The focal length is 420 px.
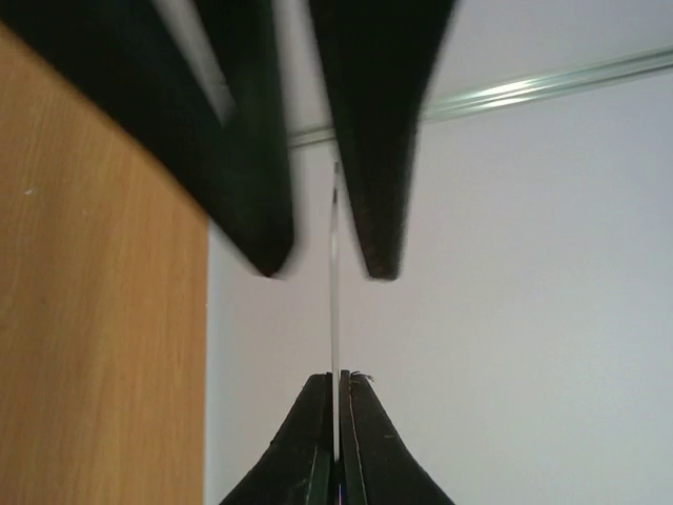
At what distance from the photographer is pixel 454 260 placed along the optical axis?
577 millimetres

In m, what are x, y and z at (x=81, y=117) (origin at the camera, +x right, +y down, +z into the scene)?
(-0.255, -0.133, 0.414)

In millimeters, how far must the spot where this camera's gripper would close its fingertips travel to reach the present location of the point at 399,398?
466

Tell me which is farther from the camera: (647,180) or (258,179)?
(647,180)

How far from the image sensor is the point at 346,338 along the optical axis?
0.572 meters

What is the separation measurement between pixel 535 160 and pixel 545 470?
1.334ft

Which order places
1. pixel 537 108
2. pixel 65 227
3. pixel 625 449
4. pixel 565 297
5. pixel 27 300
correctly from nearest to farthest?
1. pixel 27 300
2. pixel 65 227
3. pixel 625 449
4. pixel 565 297
5. pixel 537 108

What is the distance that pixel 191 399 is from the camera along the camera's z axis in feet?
1.712

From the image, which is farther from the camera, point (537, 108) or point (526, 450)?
point (537, 108)

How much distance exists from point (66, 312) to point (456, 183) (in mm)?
516

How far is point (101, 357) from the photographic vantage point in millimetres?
382

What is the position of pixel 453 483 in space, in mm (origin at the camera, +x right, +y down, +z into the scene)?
(140, 273, 478)

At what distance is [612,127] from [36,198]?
27.57 inches

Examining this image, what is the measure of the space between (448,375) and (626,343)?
211 millimetres

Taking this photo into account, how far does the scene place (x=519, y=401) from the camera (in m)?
0.493

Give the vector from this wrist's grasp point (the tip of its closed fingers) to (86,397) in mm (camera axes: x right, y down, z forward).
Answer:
(-216, 95, 261)

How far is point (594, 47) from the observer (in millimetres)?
603

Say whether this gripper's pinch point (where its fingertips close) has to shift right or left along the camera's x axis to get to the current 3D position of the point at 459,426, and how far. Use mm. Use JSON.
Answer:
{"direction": "right", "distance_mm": 152}

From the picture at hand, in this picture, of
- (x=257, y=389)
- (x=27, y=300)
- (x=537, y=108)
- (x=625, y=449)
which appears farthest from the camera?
(x=537, y=108)

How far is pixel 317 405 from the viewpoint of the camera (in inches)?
3.02

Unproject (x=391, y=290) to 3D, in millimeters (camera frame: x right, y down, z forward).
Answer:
(82, 58, 583)

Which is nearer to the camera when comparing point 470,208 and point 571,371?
point 571,371

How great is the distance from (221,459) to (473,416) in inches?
13.00

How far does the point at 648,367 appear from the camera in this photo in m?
0.472

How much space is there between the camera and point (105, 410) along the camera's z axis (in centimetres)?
37.5

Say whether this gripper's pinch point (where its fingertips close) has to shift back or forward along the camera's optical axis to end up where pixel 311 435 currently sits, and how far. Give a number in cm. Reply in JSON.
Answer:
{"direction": "back", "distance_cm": 2.9}

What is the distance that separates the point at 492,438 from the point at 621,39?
1.926 ft
